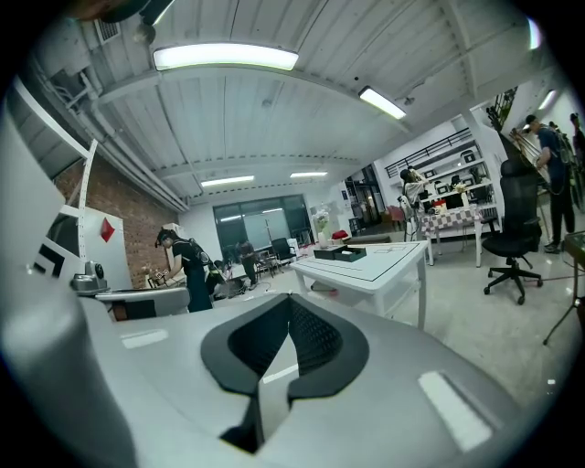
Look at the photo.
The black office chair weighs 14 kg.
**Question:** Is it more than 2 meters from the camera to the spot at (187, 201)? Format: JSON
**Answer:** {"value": true}

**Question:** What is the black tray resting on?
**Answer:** The black tray is on the white table.

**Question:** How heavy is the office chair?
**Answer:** 14 kg

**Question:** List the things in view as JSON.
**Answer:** ["gripper", "tables", "office chair", "people", "ceiling lights", "brick wall", "shelves", "windows", "floor"]

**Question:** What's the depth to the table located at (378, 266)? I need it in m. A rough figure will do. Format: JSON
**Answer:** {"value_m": 0.6}

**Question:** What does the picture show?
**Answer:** A fisheye view of a bright workshop-like room with several people, white tables, a black office chair and a brick wall, with a gripper in the foreground.

